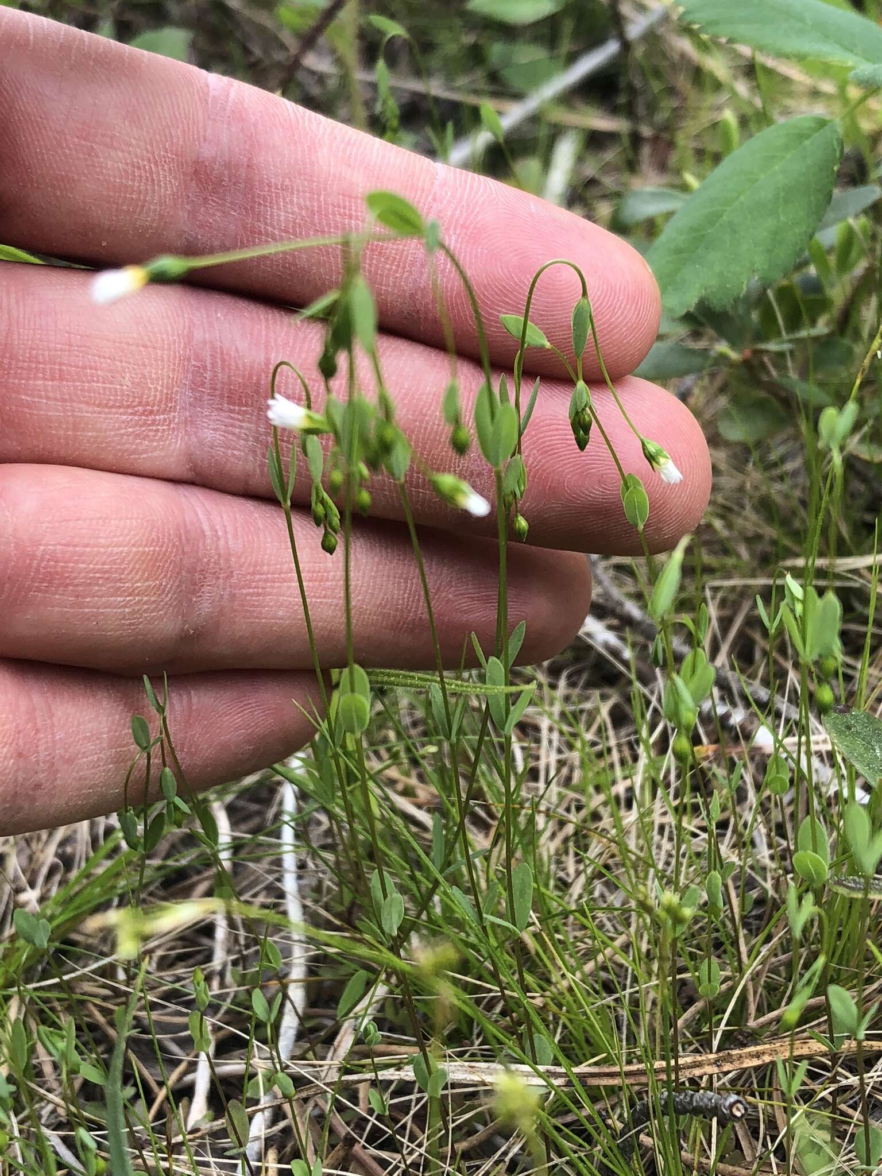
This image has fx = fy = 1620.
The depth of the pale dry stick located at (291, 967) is 19.4 cm.
